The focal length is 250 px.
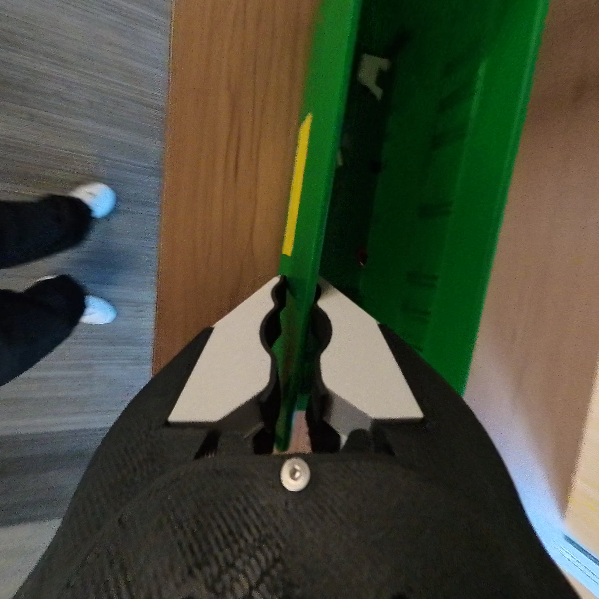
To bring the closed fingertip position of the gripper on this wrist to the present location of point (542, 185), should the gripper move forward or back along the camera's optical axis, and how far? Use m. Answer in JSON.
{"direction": "forward", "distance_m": 0.142}

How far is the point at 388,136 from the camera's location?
205 mm

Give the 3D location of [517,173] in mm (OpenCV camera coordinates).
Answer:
(242, -140, 279)

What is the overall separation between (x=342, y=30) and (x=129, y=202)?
4.399 ft

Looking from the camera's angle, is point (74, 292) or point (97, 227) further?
point (97, 227)

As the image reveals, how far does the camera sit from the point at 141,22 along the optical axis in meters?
1.073

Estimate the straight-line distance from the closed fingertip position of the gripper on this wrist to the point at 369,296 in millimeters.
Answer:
88

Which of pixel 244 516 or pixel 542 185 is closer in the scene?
pixel 244 516

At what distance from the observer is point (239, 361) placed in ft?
0.264

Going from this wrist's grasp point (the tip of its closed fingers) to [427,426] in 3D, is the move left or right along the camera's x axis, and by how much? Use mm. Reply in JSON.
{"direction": "right", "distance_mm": 33}

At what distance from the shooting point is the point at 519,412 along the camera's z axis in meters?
0.335

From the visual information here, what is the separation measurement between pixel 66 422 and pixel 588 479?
5.703 ft

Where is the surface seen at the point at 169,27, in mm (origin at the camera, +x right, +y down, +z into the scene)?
(-571, -1196, 1107)

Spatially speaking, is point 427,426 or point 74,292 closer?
point 427,426

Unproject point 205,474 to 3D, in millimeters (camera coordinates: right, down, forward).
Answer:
(-19, 35, 50)

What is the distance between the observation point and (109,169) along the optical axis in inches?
43.35

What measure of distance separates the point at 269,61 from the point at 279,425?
0.792 ft

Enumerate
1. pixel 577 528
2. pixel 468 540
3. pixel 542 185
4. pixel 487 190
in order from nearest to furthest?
pixel 468 540 → pixel 487 190 → pixel 542 185 → pixel 577 528

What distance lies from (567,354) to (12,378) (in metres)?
1.034

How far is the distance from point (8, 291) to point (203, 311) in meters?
0.783

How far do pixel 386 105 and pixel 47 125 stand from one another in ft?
4.803

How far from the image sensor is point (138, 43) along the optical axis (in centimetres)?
107.9

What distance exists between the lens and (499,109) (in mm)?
138

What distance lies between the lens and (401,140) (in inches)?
7.72

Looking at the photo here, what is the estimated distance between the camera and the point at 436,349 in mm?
159

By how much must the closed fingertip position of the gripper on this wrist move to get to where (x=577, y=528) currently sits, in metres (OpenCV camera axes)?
(0.439, 0.375, 0.243)

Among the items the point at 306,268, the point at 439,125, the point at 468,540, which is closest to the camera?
the point at 468,540
